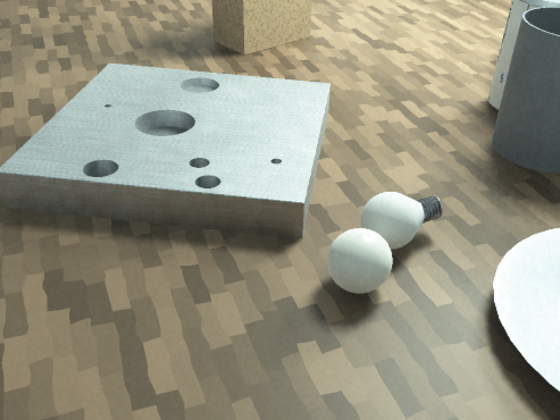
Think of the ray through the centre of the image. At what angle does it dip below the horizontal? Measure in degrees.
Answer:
34
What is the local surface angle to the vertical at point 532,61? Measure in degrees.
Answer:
0
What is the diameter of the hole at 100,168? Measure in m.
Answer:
0.024
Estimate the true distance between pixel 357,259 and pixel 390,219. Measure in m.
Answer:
0.051
